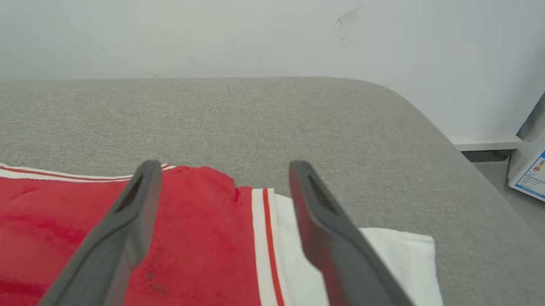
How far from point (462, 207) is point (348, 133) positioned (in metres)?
0.117

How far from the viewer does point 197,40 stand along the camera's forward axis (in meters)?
0.567

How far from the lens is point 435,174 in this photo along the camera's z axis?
31.7 centimetres

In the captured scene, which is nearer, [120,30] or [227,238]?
[227,238]

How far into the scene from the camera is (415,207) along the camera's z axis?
0.911 ft

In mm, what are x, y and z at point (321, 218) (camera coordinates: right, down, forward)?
(12, 17, 87)

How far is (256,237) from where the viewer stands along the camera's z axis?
0.698 feet

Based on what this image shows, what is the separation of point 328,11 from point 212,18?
20.4 centimetres

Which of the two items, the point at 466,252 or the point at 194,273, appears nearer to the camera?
the point at 194,273

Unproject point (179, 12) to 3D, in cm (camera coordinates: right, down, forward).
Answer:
(-15.8, -24.0, 53.1)

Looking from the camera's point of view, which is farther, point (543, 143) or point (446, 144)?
point (543, 143)

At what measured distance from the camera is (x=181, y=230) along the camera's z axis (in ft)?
0.655

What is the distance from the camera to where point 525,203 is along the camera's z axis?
32.88 inches

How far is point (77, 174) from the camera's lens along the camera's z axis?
0.239 meters

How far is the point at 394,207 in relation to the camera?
0.272 meters

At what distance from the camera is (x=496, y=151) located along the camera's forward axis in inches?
36.84

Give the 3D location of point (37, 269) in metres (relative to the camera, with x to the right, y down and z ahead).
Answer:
(-0.123, 0.062, 0.152)

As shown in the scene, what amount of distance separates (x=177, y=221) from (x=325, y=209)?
14.0 centimetres

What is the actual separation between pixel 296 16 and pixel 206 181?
0.442 m

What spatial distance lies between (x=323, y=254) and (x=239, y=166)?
198 mm

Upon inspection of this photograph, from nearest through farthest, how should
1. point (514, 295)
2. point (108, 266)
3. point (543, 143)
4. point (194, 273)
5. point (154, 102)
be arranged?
point (108, 266), point (194, 273), point (514, 295), point (154, 102), point (543, 143)

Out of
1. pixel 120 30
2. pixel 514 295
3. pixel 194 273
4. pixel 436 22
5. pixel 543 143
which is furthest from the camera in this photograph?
pixel 543 143

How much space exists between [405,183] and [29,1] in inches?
23.61
